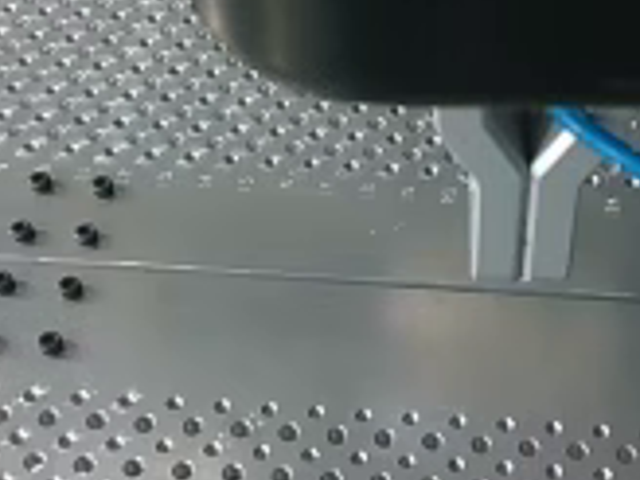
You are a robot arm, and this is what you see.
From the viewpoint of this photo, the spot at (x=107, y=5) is 26 in away.
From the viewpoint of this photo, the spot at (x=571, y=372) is 20 in away.
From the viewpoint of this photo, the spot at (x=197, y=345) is 21 in away.
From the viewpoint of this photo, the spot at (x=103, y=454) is 20 in away.
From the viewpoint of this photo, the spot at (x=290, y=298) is 21 in away.
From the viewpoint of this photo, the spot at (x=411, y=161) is 23 in away.
